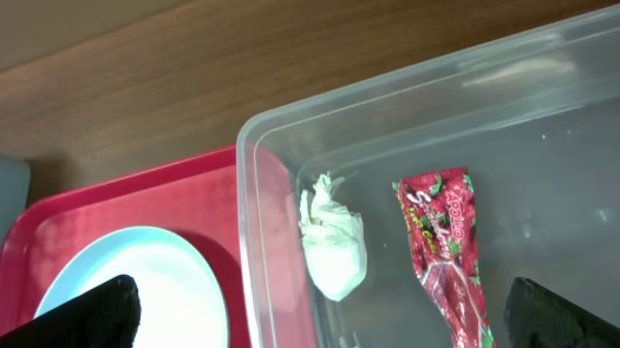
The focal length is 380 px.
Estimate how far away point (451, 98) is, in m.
0.26
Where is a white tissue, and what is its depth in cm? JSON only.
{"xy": [330, 225], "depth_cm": 27.4}
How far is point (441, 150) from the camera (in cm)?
30.7
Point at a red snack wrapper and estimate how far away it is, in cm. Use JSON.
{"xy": [435, 195], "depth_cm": 28.2}
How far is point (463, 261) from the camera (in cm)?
25.9
